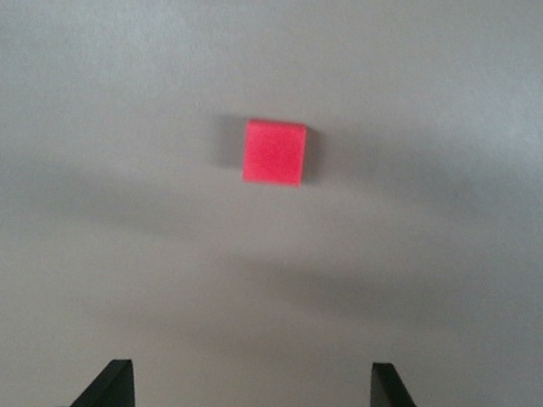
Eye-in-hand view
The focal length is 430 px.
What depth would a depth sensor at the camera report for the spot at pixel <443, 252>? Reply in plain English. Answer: Its depth is about 29.2 cm.
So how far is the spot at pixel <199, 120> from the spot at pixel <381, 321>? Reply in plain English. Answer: roughly 19.0 cm
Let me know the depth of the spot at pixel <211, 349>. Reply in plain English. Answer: 31.7 cm from the camera.
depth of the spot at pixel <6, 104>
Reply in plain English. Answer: The camera is 28.1 cm from the spot at pixel <6, 104>.
